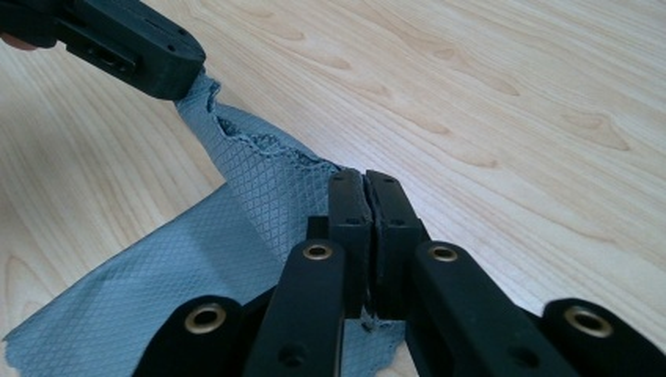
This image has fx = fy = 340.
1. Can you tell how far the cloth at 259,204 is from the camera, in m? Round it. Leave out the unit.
0.10
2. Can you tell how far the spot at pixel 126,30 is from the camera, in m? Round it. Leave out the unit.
0.11
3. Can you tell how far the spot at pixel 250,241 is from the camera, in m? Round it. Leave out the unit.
0.17
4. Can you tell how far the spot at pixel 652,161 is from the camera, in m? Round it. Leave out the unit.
0.19
